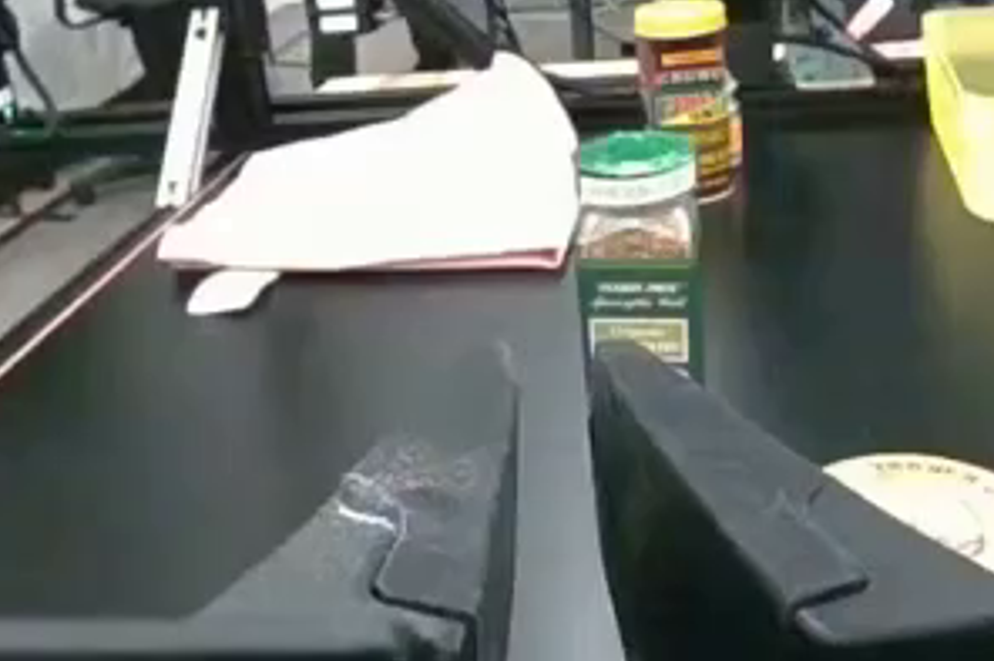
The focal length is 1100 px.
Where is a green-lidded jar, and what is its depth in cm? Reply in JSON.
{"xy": [643, 303], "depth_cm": 39.0}
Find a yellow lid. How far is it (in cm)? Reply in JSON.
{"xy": [686, 15], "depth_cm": 59.0}
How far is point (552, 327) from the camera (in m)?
0.50
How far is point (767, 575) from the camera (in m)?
0.06
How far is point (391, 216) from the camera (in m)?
0.62
